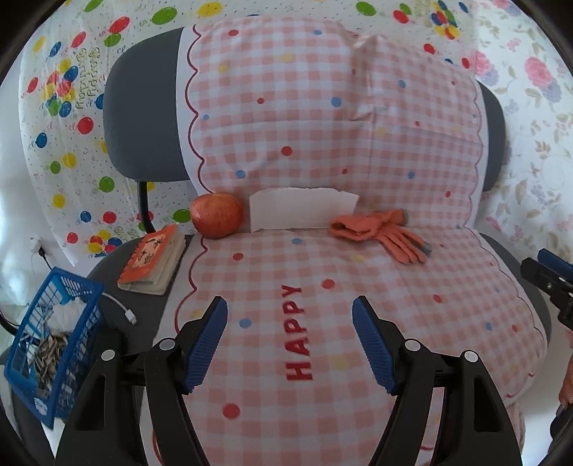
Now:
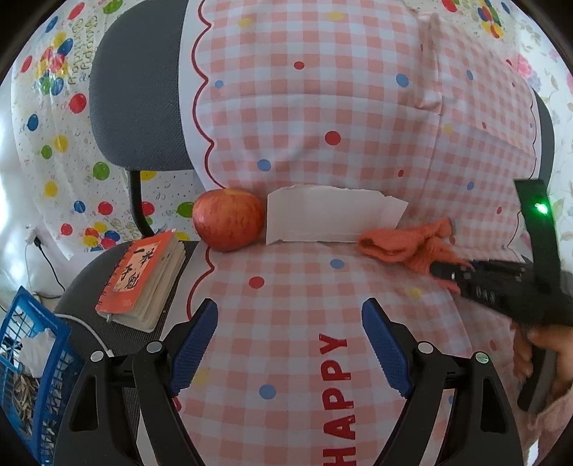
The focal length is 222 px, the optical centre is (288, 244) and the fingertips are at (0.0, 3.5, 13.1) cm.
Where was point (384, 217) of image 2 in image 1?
[341, 207]
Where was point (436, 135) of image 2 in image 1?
[370, 138]
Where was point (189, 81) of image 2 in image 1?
[184, 114]
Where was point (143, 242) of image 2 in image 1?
[153, 235]
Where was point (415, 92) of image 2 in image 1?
[348, 108]
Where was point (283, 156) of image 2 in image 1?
[253, 166]
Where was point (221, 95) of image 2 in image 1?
[207, 125]
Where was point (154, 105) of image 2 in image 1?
[159, 132]
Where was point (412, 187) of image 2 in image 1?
[357, 181]
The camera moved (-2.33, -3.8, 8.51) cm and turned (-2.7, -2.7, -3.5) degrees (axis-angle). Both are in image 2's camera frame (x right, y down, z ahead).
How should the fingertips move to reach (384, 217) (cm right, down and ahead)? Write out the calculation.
Same point in image 1: (341, 207)
Lens distortion: too large to triangulate
Depth by eye ≈ 24.3 cm
Right of the camera ≈ 11.4 cm
Down from the camera ≈ -3.2 cm
From the fingertips = (right, down, depth) - fingertips = (11.4, -3.2, 24.3) - (0.0, 3.5, 13.1) = (11.4, -6.7, 11.2) cm
Is that point where the fingertips would close? no
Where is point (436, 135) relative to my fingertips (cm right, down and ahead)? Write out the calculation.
Same point in image 1: (370, 138)
Lens distortion: too large to triangulate
Depth by eye ≈ 19.0 cm
Right of the camera ≈ 17.0 cm
Down from the camera ≈ -12.5 cm
From the fingertips = (right, down, depth) - fingertips = (17.0, -12.5, 19.0) - (0.0, 3.5, 13.1) = (17.0, -16.0, 5.9) cm
Is that point where the fingertips would close? no
